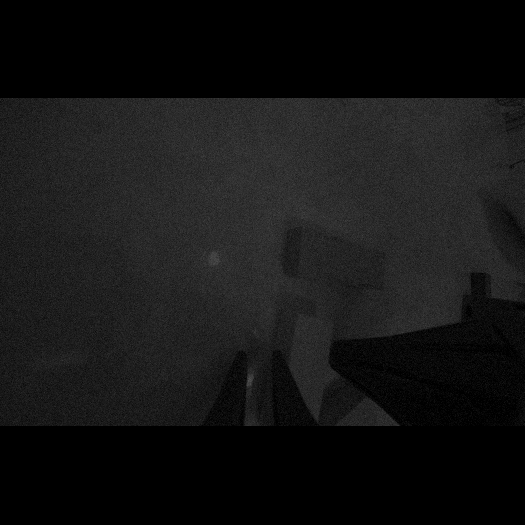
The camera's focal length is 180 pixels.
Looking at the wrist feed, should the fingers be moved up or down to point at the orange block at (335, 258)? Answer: up
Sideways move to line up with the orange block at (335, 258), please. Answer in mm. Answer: right 48 millimetres
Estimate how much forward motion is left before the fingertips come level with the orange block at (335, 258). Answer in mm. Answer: 41 millimetres
